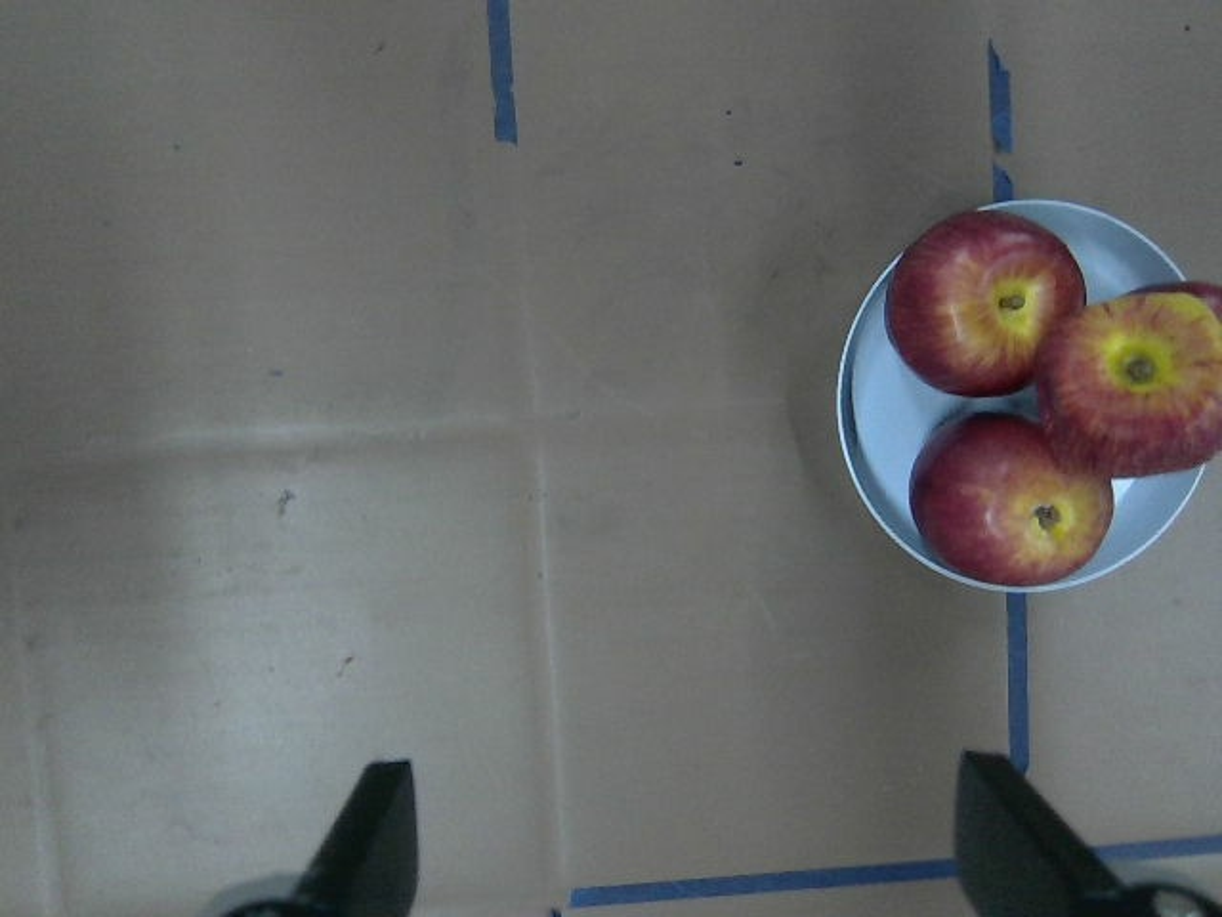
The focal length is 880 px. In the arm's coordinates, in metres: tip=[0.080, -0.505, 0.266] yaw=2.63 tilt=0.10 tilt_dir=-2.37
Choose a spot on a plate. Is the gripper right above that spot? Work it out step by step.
Plate: pixel (888, 411)
Spot straight below the gripper: (627, 578)
Gap right in the image ≈ 0.126 m
Gap up in the image ≈ 0.079 m
Image right, in the arm's axes = (cos(yaw), sin(yaw)) = (cos(2.63), sin(2.63)) = (-0.872, 0.490)
Image up, in the arm's axes = (-sin(yaw), cos(yaw)) = (-0.490, -0.872)
Move = gap right · image right + gap up · image up = 0.126 · (-0.872, 0.490) + 0.079 · (-0.490, -0.872) = (-0.149, -0.007) m
Target = tip + move = (0.080, -0.505) + (-0.149, -0.007) = (-0.069, -0.512) m
Length of the move = √((-0.149)² + (-0.007)²) = 0.149 m
Lined up (within 0.02 m)? 0.149 ≥ 0.02, so no
